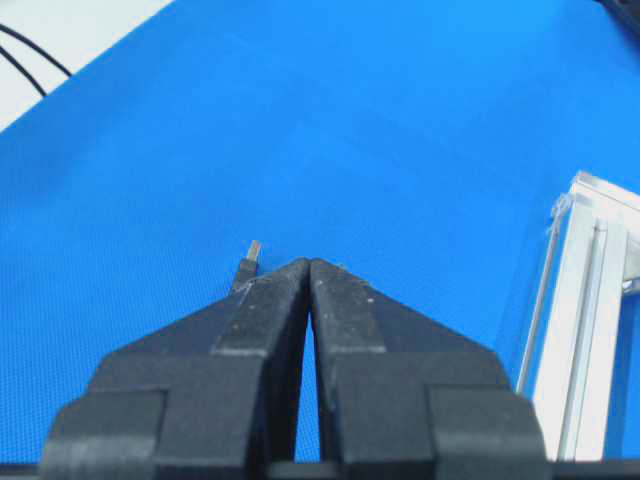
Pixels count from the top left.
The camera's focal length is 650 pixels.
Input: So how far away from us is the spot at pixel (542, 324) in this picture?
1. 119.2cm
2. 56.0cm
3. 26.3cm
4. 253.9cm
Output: 3
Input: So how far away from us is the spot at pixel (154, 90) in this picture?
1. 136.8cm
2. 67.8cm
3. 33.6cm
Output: 3
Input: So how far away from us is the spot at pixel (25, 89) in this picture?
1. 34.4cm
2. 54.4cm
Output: 1
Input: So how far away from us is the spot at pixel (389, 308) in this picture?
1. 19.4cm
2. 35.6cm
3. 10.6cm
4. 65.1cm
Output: 3
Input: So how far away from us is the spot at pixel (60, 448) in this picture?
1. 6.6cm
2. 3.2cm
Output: 1
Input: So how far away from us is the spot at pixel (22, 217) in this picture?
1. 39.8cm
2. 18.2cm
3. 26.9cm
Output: 3
